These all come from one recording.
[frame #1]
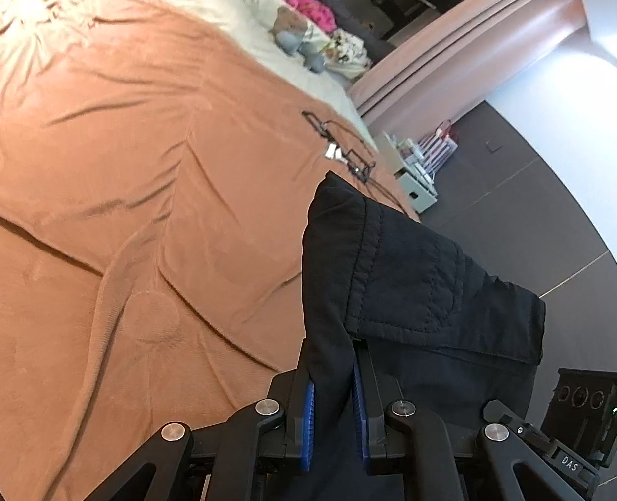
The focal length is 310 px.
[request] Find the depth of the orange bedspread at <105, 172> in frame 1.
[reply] About 27.7cm.
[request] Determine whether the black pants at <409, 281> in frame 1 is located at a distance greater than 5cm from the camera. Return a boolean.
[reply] True
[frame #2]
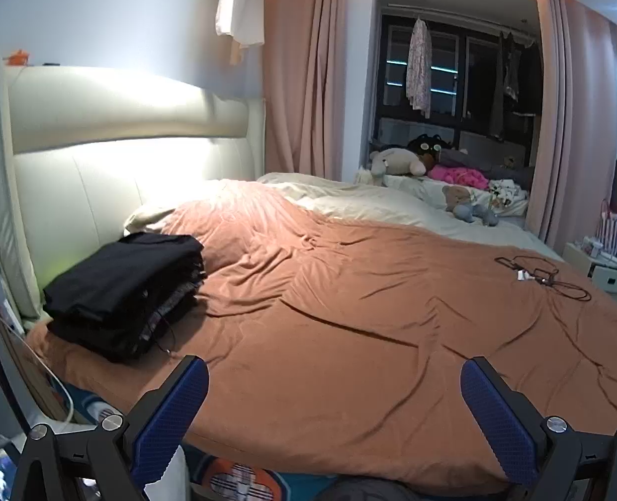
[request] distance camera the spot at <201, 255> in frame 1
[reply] About 31.7cm.
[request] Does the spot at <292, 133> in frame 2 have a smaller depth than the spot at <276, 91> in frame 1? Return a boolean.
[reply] False
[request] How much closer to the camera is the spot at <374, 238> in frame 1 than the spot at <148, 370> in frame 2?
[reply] 31.0cm.
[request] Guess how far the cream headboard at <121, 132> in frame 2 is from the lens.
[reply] About 85.1cm.
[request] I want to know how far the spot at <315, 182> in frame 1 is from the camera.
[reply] About 59.8cm.
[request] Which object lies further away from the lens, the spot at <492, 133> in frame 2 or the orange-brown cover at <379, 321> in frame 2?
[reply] The spot at <492, 133> in frame 2.
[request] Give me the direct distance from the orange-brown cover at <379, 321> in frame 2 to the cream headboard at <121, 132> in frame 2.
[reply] About 99.7cm.
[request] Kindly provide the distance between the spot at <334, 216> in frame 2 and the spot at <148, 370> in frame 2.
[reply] About 100.1cm.
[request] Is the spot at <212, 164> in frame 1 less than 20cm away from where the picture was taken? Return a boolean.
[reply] False
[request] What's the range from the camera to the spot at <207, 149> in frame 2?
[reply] About 136.6cm.
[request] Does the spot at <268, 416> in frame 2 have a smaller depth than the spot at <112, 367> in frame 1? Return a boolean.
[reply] False
